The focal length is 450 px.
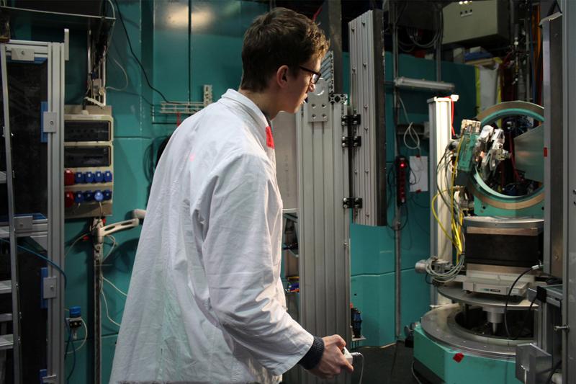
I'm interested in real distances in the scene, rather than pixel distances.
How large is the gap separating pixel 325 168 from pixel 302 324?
76 centimetres

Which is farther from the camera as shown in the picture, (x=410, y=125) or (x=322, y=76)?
(x=410, y=125)

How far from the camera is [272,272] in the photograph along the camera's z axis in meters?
0.92

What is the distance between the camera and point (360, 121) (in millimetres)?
2145

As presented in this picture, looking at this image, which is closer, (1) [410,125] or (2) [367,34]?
(2) [367,34]

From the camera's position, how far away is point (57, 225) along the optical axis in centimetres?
227

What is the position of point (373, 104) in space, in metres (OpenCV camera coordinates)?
(0.39, -0.41, 2.07)

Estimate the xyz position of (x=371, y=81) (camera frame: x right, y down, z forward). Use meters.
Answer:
(0.38, -0.51, 2.07)

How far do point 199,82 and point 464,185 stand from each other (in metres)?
1.82

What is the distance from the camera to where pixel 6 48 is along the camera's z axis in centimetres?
214

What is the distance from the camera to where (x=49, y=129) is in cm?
224

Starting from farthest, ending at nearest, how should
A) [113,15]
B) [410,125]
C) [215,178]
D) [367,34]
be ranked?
1. [410,125]
2. [113,15]
3. [367,34]
4. [215,178]

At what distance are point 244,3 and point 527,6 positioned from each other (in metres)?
2.19

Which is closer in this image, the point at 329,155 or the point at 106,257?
the point at 329,155

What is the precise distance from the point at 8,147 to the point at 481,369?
2.40 m

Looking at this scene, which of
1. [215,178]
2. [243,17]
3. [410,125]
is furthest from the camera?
[410,125]

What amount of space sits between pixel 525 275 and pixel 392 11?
8.25 feet

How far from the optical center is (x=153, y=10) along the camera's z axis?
2.90 meters

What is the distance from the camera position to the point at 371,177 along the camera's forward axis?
210cm

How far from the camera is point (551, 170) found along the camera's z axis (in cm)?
146

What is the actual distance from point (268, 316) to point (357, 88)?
1.52m

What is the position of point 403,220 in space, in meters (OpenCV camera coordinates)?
(0.99, 0.25, 3.85)

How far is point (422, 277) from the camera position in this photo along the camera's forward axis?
3930 millimetres
